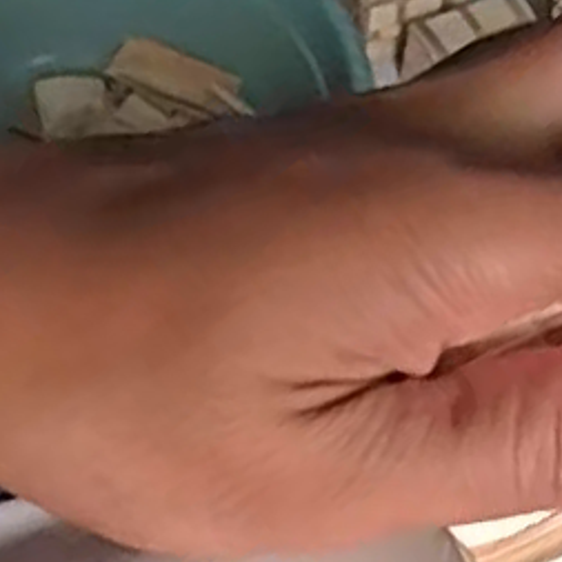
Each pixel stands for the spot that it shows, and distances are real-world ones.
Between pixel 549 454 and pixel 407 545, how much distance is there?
0.122 ft

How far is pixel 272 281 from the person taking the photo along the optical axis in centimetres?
17.0

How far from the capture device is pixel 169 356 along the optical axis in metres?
0.172

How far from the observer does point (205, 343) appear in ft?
0.561

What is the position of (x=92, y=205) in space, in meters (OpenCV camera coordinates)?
(-0.027, -0.011, 0.182)

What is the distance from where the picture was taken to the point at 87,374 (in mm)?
175

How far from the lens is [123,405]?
174 millimetres

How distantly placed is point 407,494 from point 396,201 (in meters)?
0.041

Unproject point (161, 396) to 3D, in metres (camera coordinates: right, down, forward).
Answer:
(-0.016, 0.016, 0.172)

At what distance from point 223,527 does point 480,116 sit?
7.1cm

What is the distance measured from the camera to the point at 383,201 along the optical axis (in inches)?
6.67

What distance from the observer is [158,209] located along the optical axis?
0.584 ft

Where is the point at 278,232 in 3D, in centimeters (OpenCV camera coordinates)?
(0.0, -0.7, 17.1)

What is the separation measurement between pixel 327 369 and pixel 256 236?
2.1 cm

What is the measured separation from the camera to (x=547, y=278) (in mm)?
168

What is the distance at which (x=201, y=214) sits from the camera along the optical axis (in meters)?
0.176
